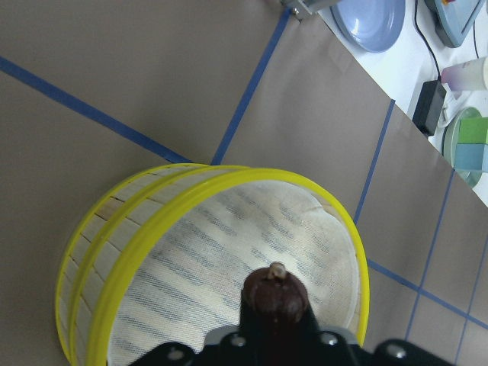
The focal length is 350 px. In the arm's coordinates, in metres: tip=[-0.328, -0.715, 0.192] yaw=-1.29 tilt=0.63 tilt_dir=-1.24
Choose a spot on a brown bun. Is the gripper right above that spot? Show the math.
Brown bun: pixel (274, 296)
Going straight down, the gripper lands at: (174, 258)
Offset right in the image ≈ -0.014 m (measured in the arm's xy plane; from this camera angle, the point appears right of the landing spot)
Offset up in the image ≈ 0.017 m (measured in the arm's xy plane; from this camera angle, the point appears below the landing spot)
Image right, in the arm's axes = (cos(yaw), sin(yaw)) = (cos(-1.29), sin(-1.29)) = (0.277, -0.961)
Image up, in the arm's axes = (-sin(yaw), cos(yaw)) = (0.961, 0.277)
Move = offset right · image right + offset up · image up = -0.014 · (0.277, -0.961) + 0.017 · (0.961, 0.277) = (0.012, 0.018) m
Goal = tip + move = (-0.328, -0.715) + (0.012, 0.018) = (-0.316, -0.697) m
Length of the move = √(0.012² + 0.018²) = 0.022 m
Lined up (within 0.02 m)? 0.022 ≥ 0.02, so no
